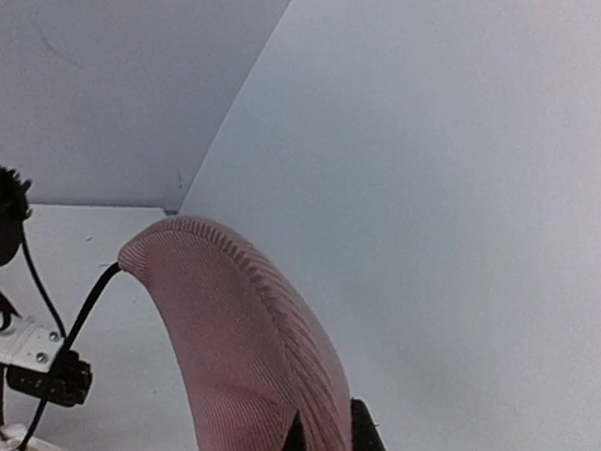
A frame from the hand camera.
From the lens, the point at (180, 115) is about 781mm away.
From the lens, the point at (468, 137) is about 556mm away.
From the lens, the point at (516, 346) is about 510mm away.
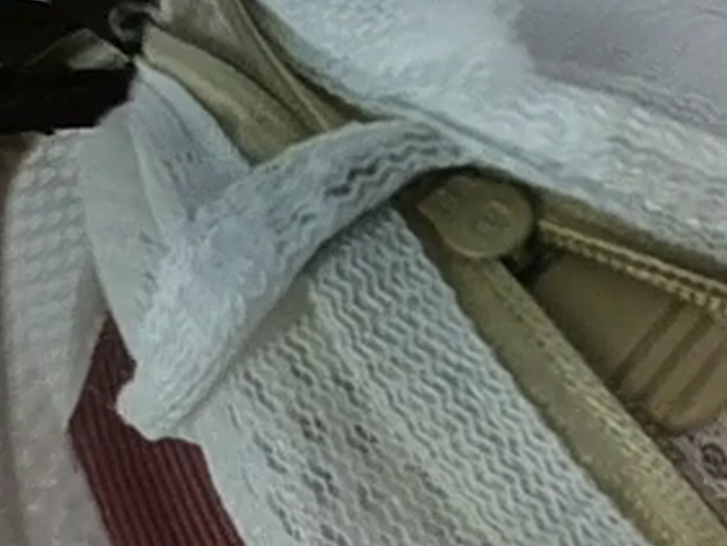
From the lens, the point at (679, 542) is about 59mm away.
From the lens, the point at (588, 511) is about 62mm away.
From the lens, the point at (684, 45) is about 161mm away.
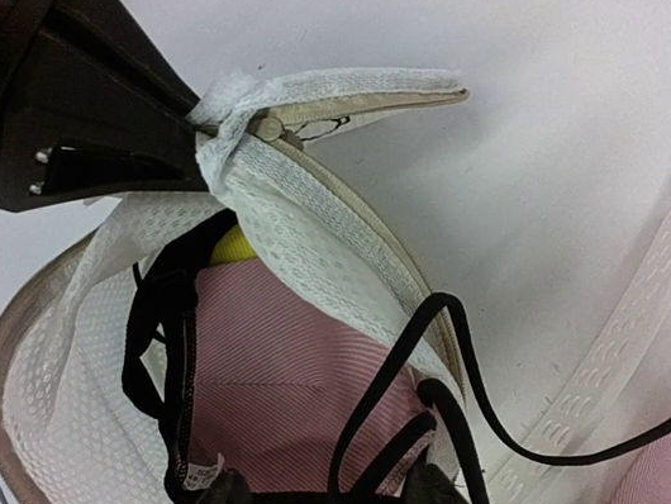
From the lens, the point at (42, 4) is about 78mm away.
From the lens, the point at (96, 267) is about 128mm away.
From the lens, the point at (561, 137) is about 231mm away.
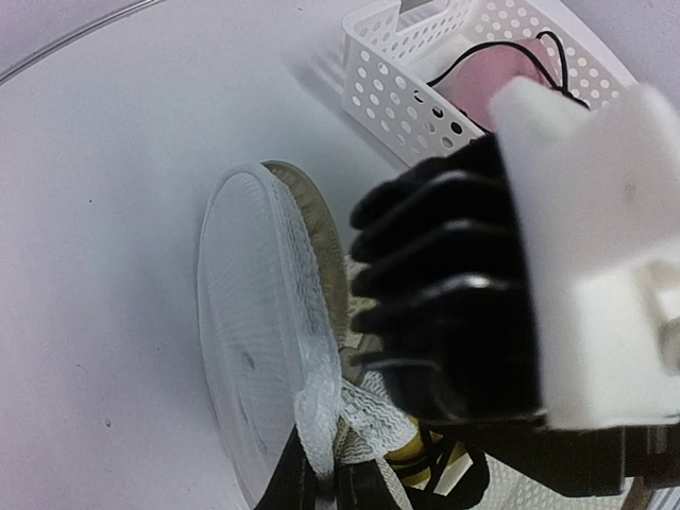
From the lens, the point at (613, 37) is about 401mm away.
From the lens, the point at (298, 485) is about 62mm away.
From the lens, the point at (466, 494) is about 153mm away.
